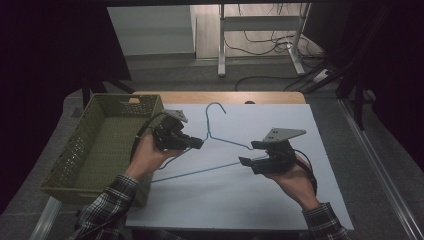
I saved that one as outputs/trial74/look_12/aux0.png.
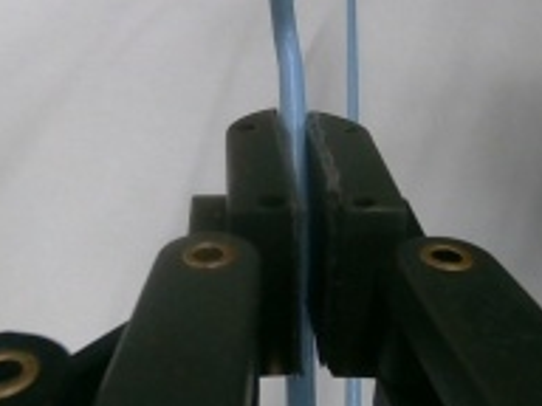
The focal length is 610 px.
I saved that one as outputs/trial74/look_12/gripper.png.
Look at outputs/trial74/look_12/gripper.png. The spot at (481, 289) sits 7.4 cm from the camera.
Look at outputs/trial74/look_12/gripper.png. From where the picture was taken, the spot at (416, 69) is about 37.2 cm away.
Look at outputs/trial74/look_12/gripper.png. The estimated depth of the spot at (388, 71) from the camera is 36.4 cm.
